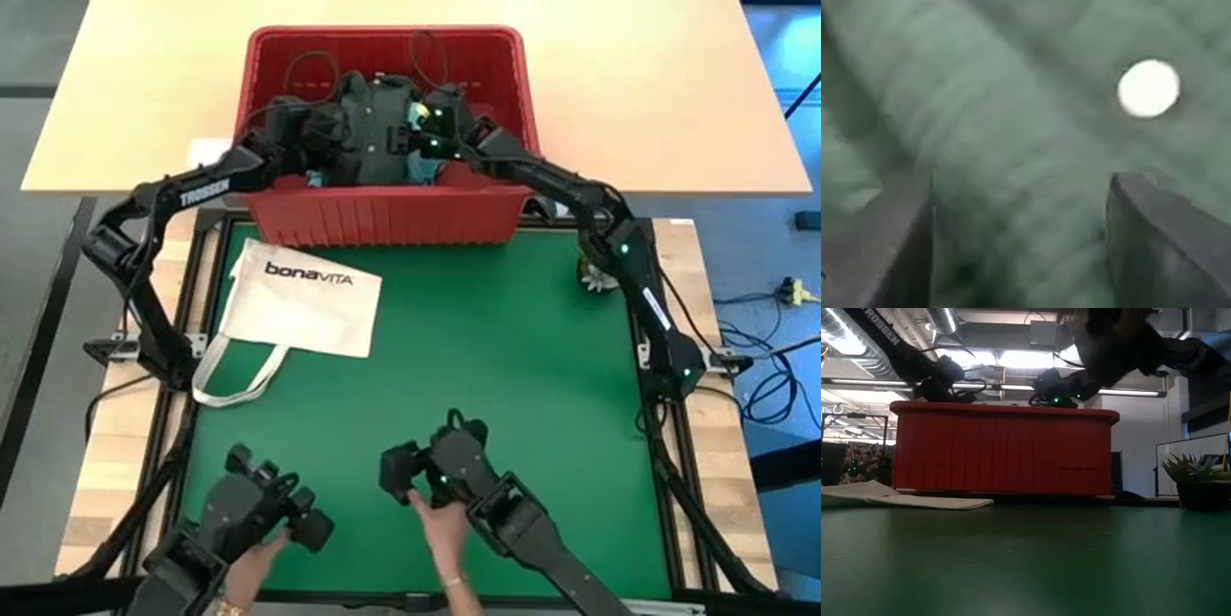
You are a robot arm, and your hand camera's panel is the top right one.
Prompt: In three-dimensional space, how far apart are point (824, 132) and point (883, 243), in cm?
Response: 6.7

Prompt: Depth estimate for point (883, 243), please. I need it in cm.
Response: 7.9

Prompt: Given 10 centimetres, is point (866, 296) nearer the camera than that? Answer yes or no.
Response: Yes

Prompt: Would you say point (1219, 22) is behind point (1176, 200), depth-wise, from the camera's view? Answer yes or no.
Response: Yes

Prompt: Quick check: how far is point (1062, 211) from point (1144, 158), in cm?
Response: 2.3

Prompt: Looking at this photo, what's the depth of point (1144, 158), in cm?
Response: 13.4

Prompt: dist point (1176, 200) to point (1219, 22), in cm?
Response: 5.8

